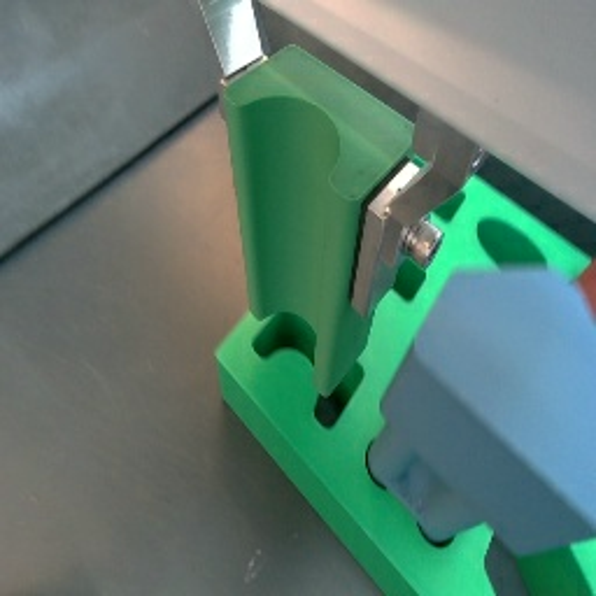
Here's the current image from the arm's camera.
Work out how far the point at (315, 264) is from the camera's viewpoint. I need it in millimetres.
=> Approx. 166 mm.
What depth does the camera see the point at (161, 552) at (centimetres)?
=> Approx. 21.6 cm.
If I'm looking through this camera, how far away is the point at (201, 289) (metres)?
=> Approx. 0.295 m.
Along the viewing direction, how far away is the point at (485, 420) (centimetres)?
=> Approx. 10.5 cm.
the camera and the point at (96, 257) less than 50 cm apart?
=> Yes.
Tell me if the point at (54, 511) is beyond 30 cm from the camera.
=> No.
